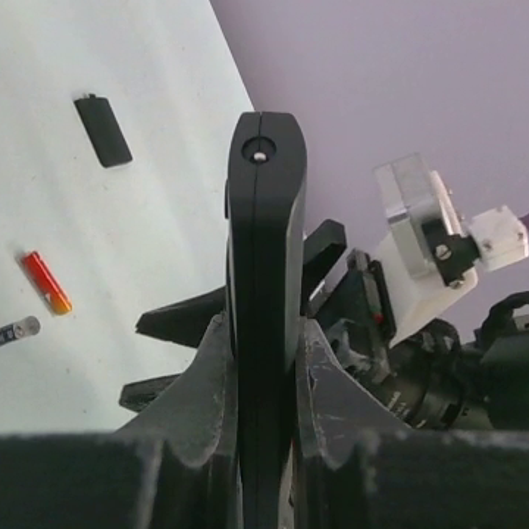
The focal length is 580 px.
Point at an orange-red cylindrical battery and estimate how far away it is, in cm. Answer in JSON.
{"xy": [31, 262], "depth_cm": 34.5}
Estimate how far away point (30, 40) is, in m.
0.415
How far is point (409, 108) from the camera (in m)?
0.788
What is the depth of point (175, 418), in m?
0.091
